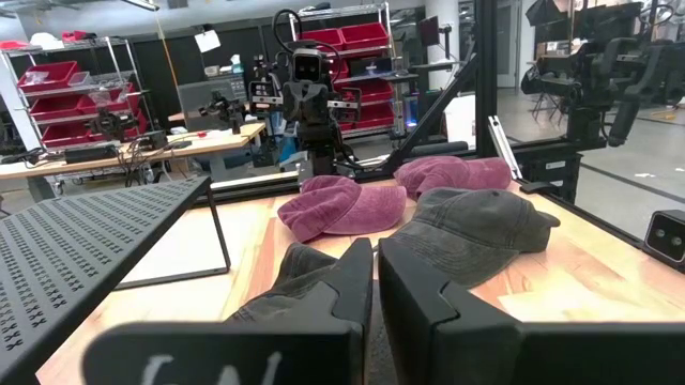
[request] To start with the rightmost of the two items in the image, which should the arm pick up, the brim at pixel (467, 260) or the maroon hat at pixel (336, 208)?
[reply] the brim
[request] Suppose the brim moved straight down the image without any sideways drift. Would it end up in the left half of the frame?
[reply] no
